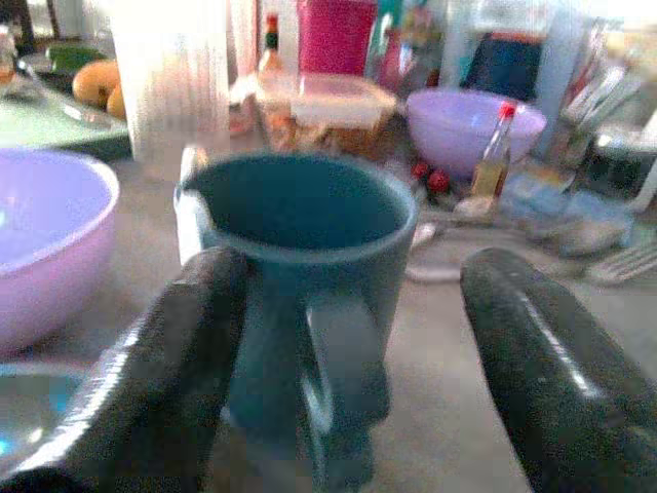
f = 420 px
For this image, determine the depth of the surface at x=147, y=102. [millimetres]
318 millimetres, roughly.
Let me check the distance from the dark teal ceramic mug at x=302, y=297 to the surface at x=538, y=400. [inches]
~2.3 inches
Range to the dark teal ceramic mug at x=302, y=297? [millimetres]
Looks like 106 millimetres.
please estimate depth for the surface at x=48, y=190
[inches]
About 8.4 inches.
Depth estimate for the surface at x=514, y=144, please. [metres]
Roughly 0.356 metres.
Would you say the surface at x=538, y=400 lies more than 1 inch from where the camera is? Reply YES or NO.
YES
